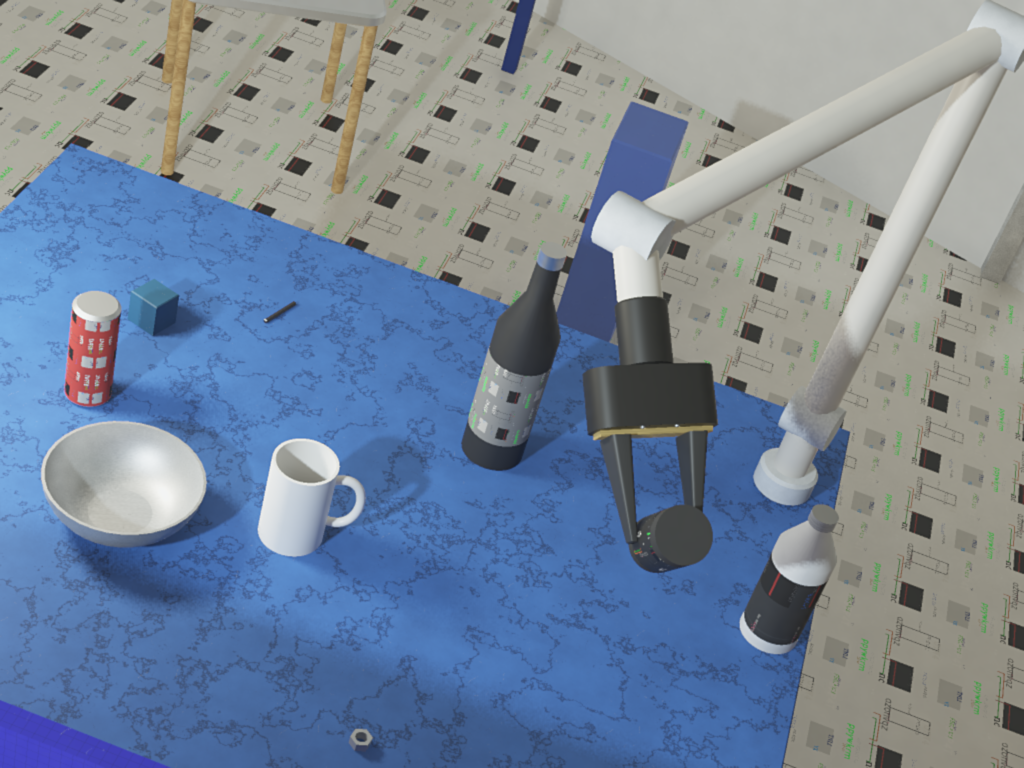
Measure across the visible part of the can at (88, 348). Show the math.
True size: about 5.2 cm
Endpoints: (68, 346), (116, 351)
Size in the image = sqrt((116 - 68)^2 + (351 - 346)^2) = 48 px
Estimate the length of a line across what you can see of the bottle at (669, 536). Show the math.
True size: about 5.4 cm
Endpoints: (661, 510), (680, 567)
Size in the image = sqrt((680 - 661)^2 + (567 - 510)^2) = 60 px
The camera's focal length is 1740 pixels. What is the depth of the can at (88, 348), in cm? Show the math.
Depth = focal length * true size / size in the image = 1740 * 5.2 / 48 = 188.5 cm
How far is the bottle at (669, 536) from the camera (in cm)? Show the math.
Depth = focal length * true size / size in the image = 1740 * 5.4 / 60 = 156.6 cm
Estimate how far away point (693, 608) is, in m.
1.97
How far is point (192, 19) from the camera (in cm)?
360.1
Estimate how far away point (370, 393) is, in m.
2.12
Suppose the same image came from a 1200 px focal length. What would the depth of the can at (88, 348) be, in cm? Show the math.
Depth = focal length * true size / size in the image = 1200 * 5.2 / 48 = 130.0 cm
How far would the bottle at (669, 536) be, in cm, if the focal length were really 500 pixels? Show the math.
Depth = focal length * true size / size in the image = 500 * 5.4 / 60 = 45.0 cm
